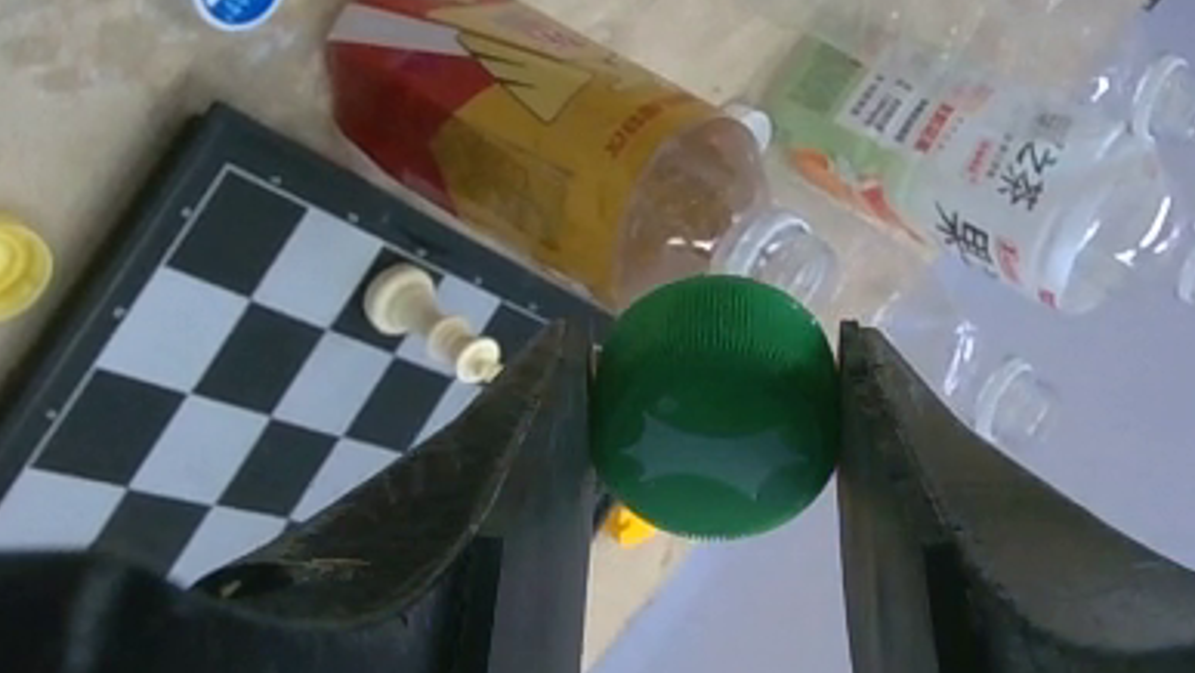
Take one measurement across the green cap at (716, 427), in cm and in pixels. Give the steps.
True size: about 3.0 cm
Edges: (716, 276), (716, 538)
Size in pixels = 538 - 276 = 262 px
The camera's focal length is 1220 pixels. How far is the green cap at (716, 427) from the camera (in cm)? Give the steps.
Distance from the camera = focal length * true size / size in pixels = 1220 * 3.0 / 262 = 14.0 cm
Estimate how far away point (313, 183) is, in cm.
39.2
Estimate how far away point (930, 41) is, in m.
0.469
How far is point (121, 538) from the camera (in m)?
0.392
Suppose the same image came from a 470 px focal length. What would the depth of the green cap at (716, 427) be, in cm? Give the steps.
Distance from the camera = focal length * true size / size in pixels = 470 * 3.0 / 262 = 5.4 cm
